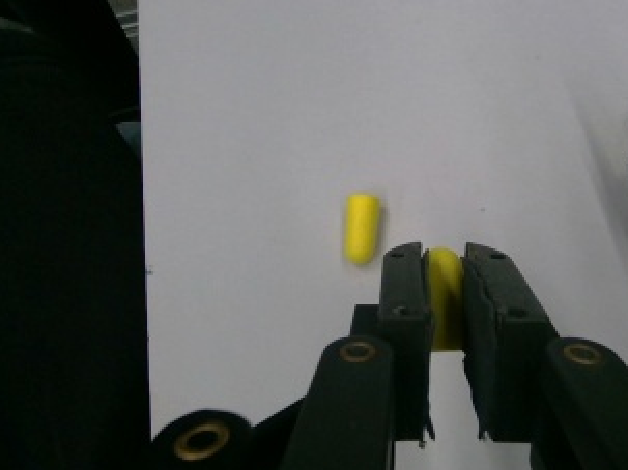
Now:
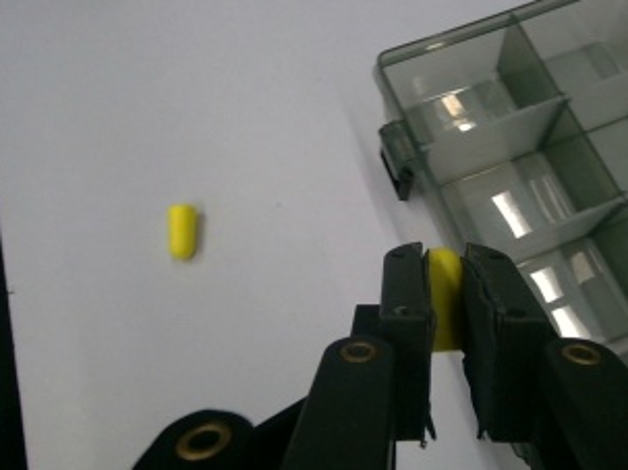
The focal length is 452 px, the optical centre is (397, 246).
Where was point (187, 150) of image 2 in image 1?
[368, 126]
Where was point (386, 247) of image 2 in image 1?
[626, 287]
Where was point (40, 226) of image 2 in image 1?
[188, 197]
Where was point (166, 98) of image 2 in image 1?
[346, 61]
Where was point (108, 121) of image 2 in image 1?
[275, 80]
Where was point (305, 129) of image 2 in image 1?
[519, 118]
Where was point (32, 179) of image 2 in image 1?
[183, 139]
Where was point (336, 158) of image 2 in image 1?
[560, 160]
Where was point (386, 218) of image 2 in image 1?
[626, 247]
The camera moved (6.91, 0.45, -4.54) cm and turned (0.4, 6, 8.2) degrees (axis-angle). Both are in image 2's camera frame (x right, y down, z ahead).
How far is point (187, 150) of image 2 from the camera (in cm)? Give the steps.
Same point in image 1: (368, 126)
Lens distortion: small
Corrected for the turn = (368, 126) rotated by (-0.4, -6, -8.2) degrees = (303, 137)
Shift in x = 303 - 187 = 116 px
Pixels from centre = 303 - 397 = -94 px
Depth = (focal length * move right - pixels from centre * move ahead) / shift = (452 * 6.91 - (-94) * (-4.54)) / 116 = (3123.32 - 426.76) / 116 = 2696.56 / 116 = 23.2 cm
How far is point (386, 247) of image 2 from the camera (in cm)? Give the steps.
Same point in image 1: (626, 287)
Lens distortion: small
Corrected for the turn = (626, 287) rotated by (-0.4, -6, -8.2) degrees = (573, 260)
Shift in x = 573 - 386 = 187 px
Pixels from centre = 573 - 397 = 176 px
Depth = (focal length * move right - pixels from centre * move ahead) / shift = (452 * 6.91 - 176 * (-4.54)) / 187 = (3123.32 - (-799.04)) / 187 = 3922.36 / 187 = 21.0 cm
